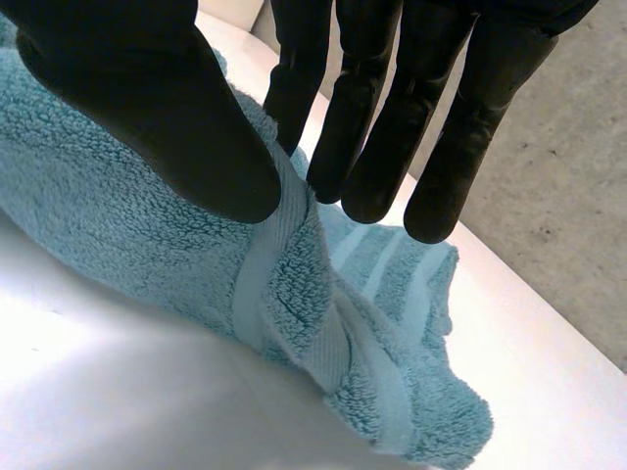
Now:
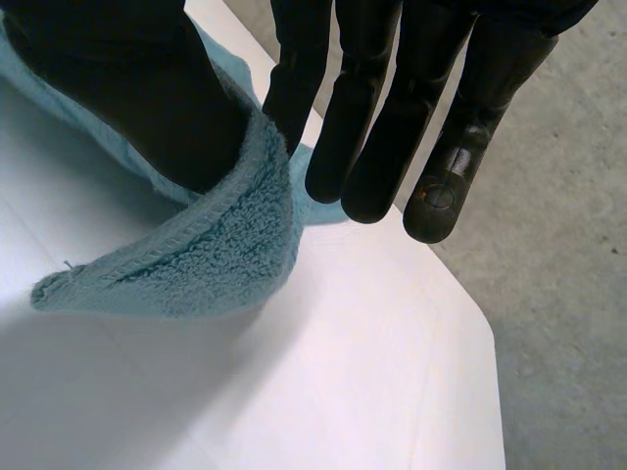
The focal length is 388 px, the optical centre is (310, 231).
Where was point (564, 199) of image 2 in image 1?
out of view
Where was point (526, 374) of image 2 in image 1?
out of view
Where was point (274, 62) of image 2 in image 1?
hidden
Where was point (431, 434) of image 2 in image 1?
out of view
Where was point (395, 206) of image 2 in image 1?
[611, 361]
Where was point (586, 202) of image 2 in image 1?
out of view
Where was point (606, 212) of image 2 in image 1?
out of view
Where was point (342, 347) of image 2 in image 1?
out of view
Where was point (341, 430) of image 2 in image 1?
out of view
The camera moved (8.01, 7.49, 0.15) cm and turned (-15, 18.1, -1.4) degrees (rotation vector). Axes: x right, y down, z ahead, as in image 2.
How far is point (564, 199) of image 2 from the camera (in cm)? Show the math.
Same point in image 1: out of view, so can't triangulate
Depth ≈ 56.9 cm
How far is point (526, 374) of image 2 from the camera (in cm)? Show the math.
Same point in image 1: out of view, so can't triangulate
Depth ≈ 65.9 cm
